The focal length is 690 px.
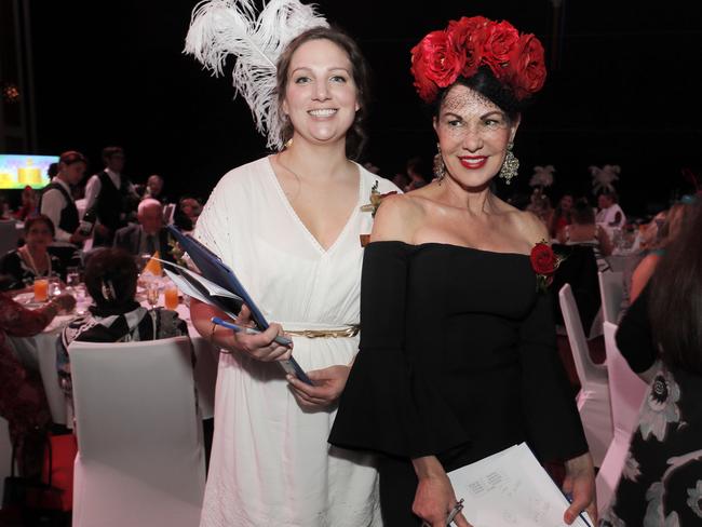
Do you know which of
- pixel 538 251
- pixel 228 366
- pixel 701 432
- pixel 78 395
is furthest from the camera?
pixel 78 395

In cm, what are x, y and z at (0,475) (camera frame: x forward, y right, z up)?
(282, -144, -87)

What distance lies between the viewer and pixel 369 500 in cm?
173

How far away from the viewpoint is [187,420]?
2396mm

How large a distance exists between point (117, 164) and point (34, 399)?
15.2ft

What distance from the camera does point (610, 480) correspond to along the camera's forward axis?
2623 mm

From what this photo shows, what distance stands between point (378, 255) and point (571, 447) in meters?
0.60

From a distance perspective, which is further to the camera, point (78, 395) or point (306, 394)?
point (78, 395)

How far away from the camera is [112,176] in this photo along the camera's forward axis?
731 cm

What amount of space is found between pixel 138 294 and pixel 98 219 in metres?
3.16

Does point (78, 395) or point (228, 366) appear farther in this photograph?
point (78, 395)

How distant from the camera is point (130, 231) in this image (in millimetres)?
5094

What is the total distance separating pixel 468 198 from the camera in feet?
4.92

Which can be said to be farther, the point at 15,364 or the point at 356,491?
the point at 15,364

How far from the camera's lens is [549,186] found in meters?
11.5

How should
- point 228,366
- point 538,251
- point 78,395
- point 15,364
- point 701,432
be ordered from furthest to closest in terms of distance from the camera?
point 15,364 > point 78,395 > point 228,366 > point 538,251 > point 701,432

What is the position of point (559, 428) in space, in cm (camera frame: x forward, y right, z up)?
(149, 45, -36)

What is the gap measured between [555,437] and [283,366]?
62cm

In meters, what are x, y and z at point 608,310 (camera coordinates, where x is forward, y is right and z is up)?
(4.00, 1.50, -0.27)

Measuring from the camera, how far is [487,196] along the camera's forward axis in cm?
155

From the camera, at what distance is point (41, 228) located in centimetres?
440

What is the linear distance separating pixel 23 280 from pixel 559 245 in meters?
3.86

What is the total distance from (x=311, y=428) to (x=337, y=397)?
113 mm
